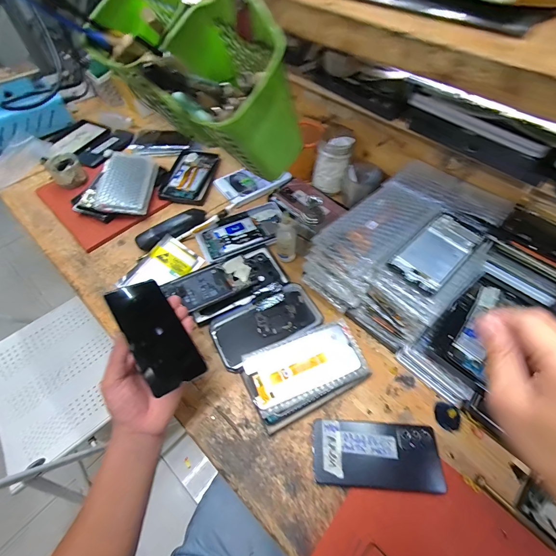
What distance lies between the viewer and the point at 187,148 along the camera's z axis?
725 mm

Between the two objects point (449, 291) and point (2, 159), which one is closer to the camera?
point (449, 291)

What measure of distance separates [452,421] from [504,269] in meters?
0.25

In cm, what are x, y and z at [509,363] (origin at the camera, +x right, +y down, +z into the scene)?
(17.5, 6.5, 22.3)

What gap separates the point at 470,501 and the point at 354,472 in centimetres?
13.9

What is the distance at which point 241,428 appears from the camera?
403 mm

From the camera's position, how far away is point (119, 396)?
0.34 metres

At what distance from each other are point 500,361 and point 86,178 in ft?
2.53

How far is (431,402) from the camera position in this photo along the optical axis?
1.399 ft

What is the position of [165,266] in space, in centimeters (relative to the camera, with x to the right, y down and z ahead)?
(-20.4, -2.1, 52.9)

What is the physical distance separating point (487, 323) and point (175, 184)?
0.62 meters

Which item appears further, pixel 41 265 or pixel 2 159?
pixel 41 265

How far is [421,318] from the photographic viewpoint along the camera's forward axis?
1.270ft

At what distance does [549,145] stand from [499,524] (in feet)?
1.46

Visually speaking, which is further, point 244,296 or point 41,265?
point 41,265

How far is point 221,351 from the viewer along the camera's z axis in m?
0.46

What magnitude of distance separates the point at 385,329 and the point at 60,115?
0.93 meters

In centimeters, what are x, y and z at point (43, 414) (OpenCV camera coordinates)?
(-52.4, 30.5, 65.6)

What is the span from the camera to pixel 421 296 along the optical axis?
1.262ft

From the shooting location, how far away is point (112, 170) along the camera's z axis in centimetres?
61.8

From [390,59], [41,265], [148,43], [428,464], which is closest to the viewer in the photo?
[390,59]

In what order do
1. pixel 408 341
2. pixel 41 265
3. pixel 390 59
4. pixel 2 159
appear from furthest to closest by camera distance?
pixel 41 265 > pixel 2 159 > pixel 408 341 > pixel 390 59

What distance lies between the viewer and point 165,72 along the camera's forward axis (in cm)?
25.5
